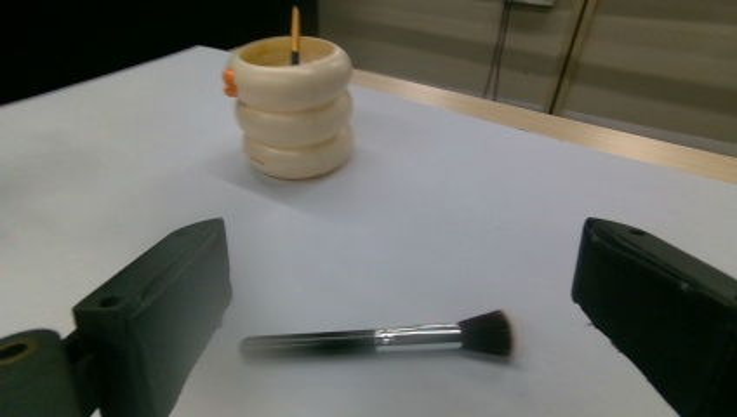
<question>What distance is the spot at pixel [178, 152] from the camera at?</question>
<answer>37.3 cm.</answer>
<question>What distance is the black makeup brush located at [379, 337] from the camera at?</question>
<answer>20.4 cm.</answer>
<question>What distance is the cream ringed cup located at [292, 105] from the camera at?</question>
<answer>28.3 cm.</answer>
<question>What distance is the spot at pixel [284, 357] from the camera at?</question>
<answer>20.6 cm.</answer>
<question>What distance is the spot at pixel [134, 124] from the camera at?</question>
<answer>42.1 cm.</answer>
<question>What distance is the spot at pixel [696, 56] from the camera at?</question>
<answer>113.2 cm.</answer>
